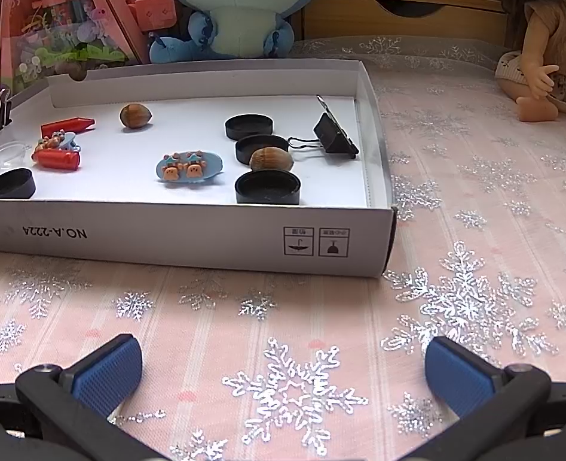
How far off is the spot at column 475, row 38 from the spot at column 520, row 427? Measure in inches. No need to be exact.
19 inches.
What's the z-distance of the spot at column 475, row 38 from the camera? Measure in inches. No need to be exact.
17 inches.
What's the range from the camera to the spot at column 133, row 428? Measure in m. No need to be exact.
0.13 meters.
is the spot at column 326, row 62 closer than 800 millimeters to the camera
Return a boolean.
True
